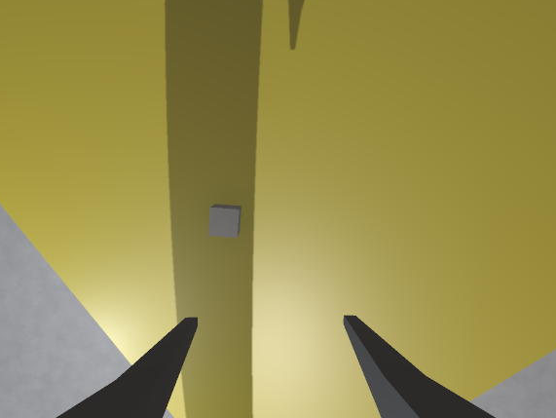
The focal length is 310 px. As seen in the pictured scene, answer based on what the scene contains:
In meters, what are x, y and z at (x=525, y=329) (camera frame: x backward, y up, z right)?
(-0.436, -0.168, 0.344)

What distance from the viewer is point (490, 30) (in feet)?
1.25

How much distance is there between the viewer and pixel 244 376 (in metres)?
0.43

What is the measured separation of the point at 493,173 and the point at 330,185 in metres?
0.21

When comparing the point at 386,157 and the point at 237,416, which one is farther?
the point at 237,416

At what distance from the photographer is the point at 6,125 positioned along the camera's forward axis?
372 mm

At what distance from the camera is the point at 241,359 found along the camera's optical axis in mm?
426

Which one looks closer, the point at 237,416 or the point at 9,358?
the point at 237,416

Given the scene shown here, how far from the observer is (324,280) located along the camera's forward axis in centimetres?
41.5

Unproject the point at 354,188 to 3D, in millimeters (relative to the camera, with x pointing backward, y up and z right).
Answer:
(-400, 27, 99)

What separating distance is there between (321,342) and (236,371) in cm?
12.6

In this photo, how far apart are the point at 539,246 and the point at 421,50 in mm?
304

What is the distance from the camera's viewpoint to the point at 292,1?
0.37 meters

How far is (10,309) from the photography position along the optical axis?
3.428 ft

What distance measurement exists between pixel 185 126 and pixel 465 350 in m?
0.49

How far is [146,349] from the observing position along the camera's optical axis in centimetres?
41.8
